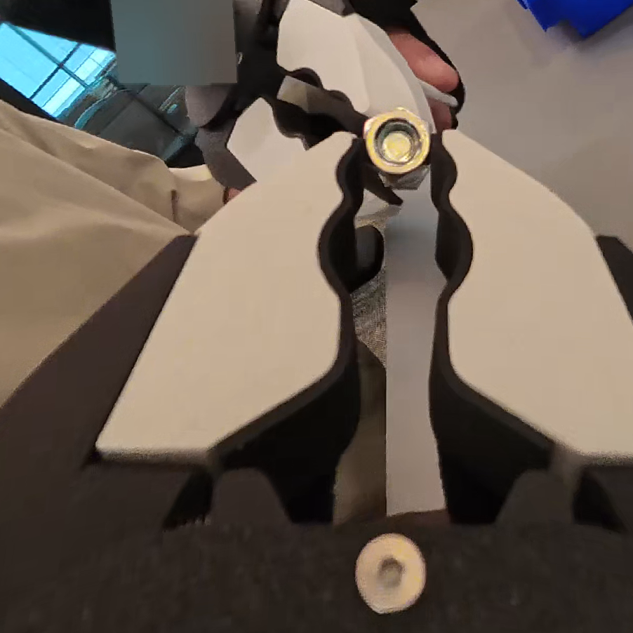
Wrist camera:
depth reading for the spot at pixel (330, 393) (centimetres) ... 7.4
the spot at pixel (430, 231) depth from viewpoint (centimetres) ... 36.9
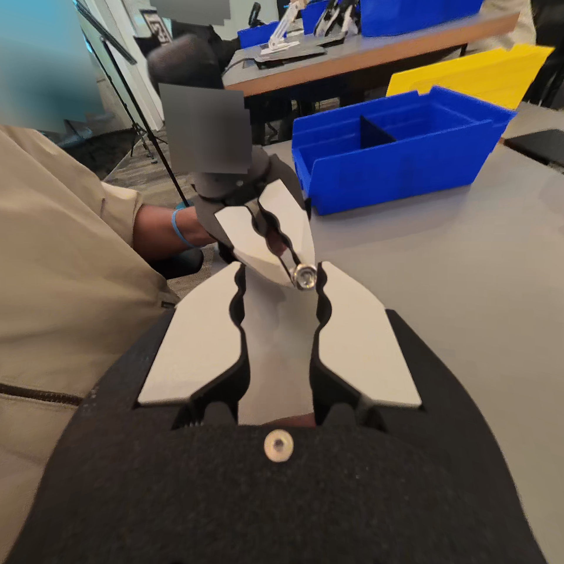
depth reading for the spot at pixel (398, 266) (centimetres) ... 31.4
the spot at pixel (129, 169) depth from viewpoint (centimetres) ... 299.1
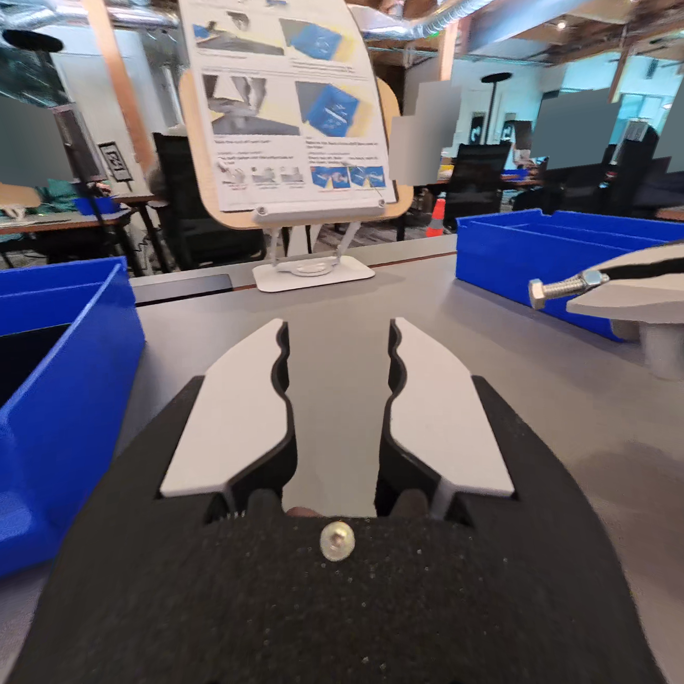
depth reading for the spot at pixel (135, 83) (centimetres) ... 429.1
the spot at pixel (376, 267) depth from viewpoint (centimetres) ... 61.2
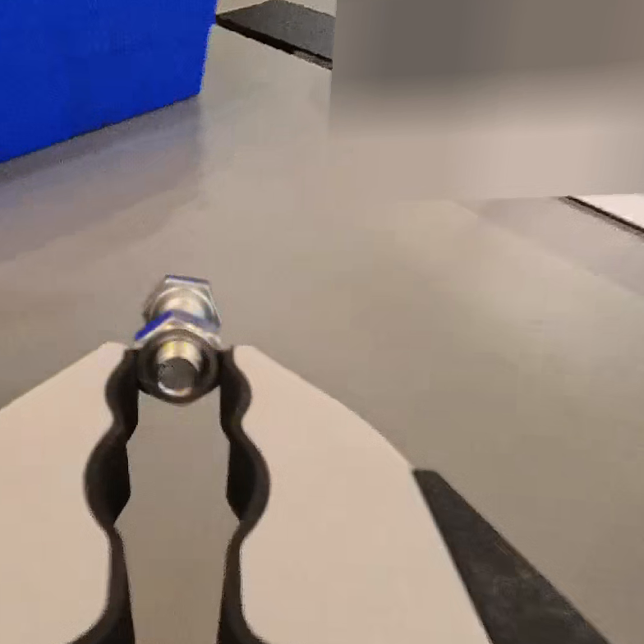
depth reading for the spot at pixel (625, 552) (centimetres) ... 26.4
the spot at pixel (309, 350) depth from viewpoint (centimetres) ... 32.2
